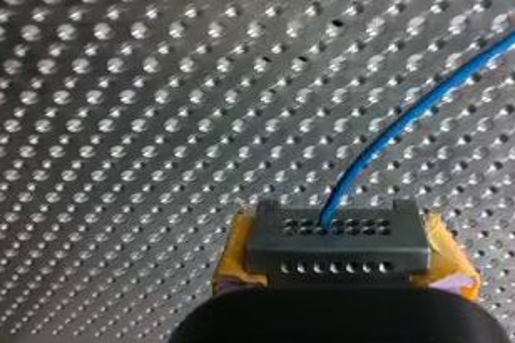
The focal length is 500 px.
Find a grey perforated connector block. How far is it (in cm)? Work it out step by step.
Position in the image: (367, 251)
Edge pixels: (246, 243), (427, 243)
Apparent size = 427 - 246 = 181 px
True size ≈ 4.0 cm
Depth = focal length * true size / apparent size = 500 * 4.0 / 181 = 11.0 cm
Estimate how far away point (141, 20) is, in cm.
25.6
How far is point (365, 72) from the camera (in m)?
0.27
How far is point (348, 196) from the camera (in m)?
0.33
